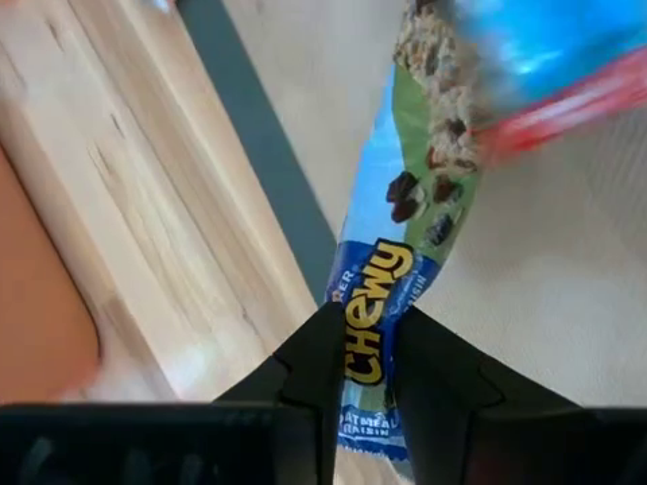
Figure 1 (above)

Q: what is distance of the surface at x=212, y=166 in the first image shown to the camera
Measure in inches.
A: Approximately 8.9 inches
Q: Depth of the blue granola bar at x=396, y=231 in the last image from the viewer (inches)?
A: Approximately 3.8 inches
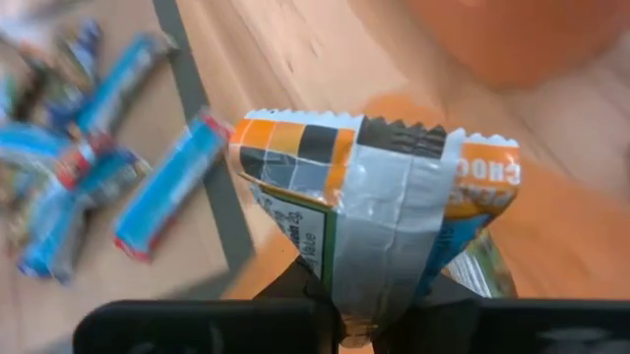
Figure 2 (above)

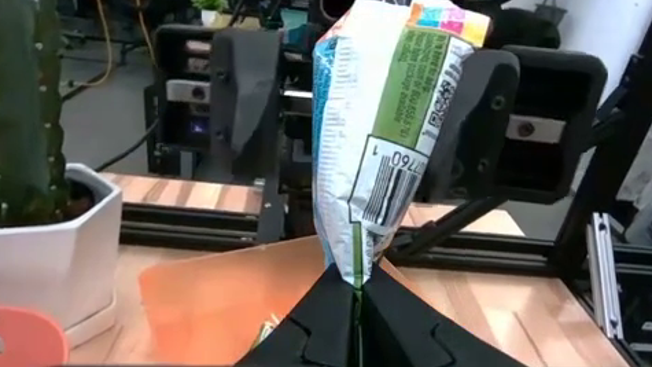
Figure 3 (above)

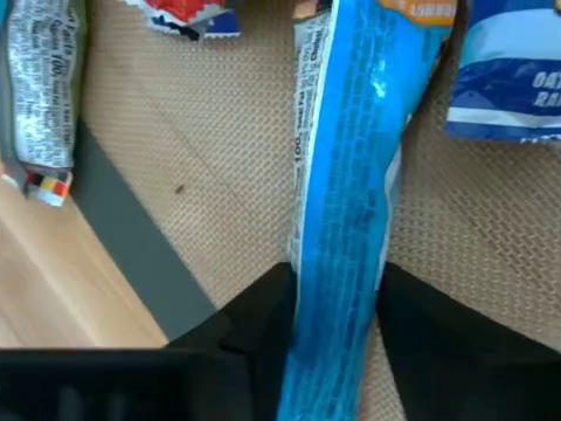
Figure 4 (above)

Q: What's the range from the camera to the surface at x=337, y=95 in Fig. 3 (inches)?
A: Approximately 4.0 inches
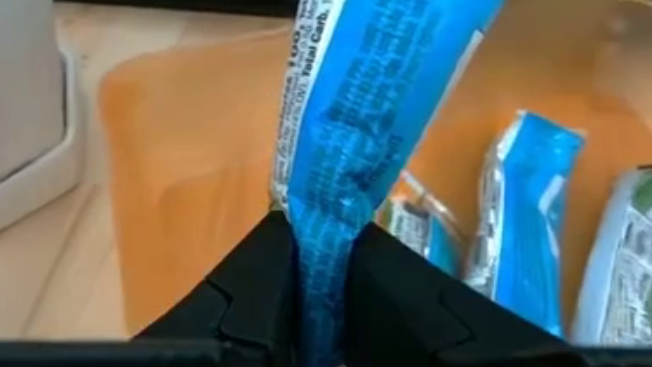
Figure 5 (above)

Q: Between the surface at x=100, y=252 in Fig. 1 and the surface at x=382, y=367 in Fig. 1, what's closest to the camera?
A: The surface at x=382, y=367 in Fig. 1
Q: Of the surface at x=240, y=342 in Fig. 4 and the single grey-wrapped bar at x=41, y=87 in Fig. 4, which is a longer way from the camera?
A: The single grey-wrapped bar at x=41, y=87 in Fig. 4
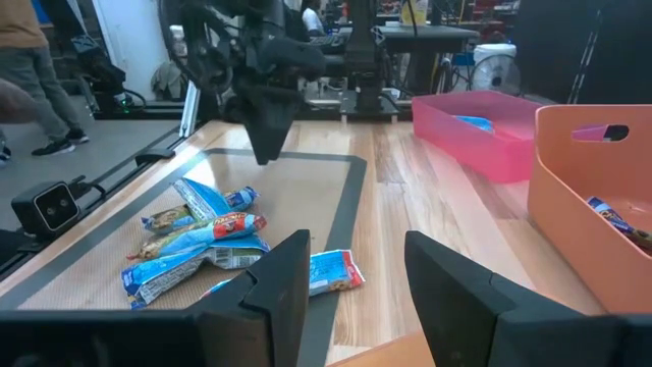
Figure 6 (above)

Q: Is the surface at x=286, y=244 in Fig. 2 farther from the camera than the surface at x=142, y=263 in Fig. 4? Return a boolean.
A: True
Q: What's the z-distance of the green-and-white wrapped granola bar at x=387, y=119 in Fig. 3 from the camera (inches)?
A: Approximately 3.9 inches
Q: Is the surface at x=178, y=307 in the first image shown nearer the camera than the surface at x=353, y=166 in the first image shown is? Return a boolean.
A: False
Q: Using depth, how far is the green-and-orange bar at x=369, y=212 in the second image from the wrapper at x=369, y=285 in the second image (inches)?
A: Approximately 0.6 inches
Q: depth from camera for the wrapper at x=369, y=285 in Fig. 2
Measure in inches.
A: Approximately 2.3 inches
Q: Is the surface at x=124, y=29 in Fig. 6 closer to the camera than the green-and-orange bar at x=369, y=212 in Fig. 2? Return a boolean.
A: False
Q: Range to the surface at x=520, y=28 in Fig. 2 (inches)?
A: Approximately 10.6 inches
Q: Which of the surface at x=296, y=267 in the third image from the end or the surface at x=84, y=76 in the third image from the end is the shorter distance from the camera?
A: The surface at x=296, y=267 in the third image from the end
